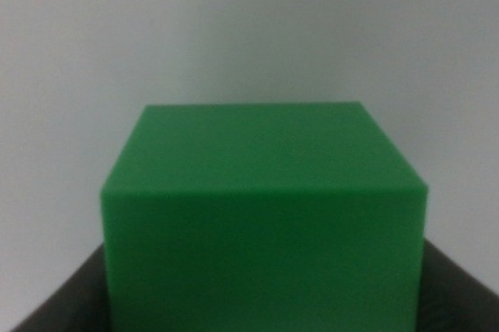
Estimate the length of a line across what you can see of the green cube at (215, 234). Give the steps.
Real size ≈ 5.3 cm
Edge pixels: (103, 234), (423, 234)
Size in the image = 423 - 103 = 320 px
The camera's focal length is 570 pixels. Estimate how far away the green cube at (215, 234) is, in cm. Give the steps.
Distance = focal length · real size / size in the image = 570 · 5.3 / 320 = 9.4 cm
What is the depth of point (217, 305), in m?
0.098
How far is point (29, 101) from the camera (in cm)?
16.4
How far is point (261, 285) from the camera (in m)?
0.098
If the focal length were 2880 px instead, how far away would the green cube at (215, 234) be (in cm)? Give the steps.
Distance = focal length · real size / size in the image = 2880 · 5.3 / 320 = 47.7 cm
